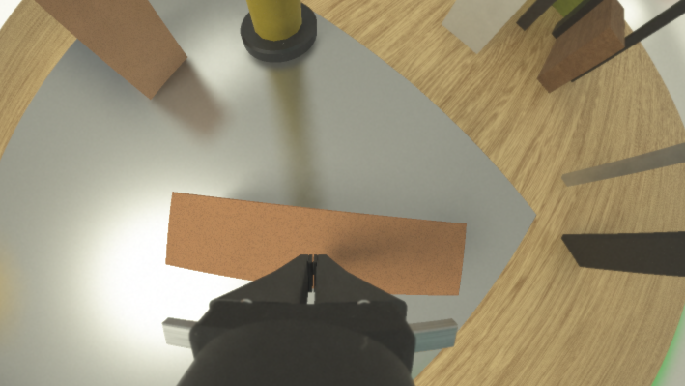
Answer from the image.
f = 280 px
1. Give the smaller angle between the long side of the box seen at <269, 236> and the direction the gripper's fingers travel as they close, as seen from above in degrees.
6°
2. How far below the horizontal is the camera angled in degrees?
81°
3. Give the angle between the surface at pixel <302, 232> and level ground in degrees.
0°
